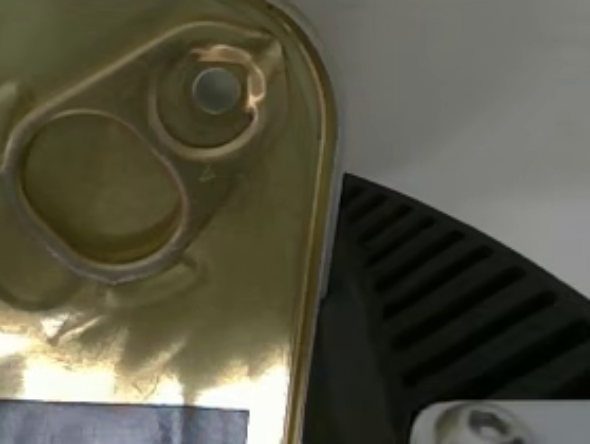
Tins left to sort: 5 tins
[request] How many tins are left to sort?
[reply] 5 tins
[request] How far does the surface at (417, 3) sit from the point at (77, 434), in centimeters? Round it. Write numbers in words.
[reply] nine centimetres
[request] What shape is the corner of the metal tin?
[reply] Rounded
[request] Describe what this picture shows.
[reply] A shiny gold-coloured tin with a pull tab is seen up close beside a black ridged gripper part, against a plain pale grey surface.
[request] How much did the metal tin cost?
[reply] The photo can't tell me its price.
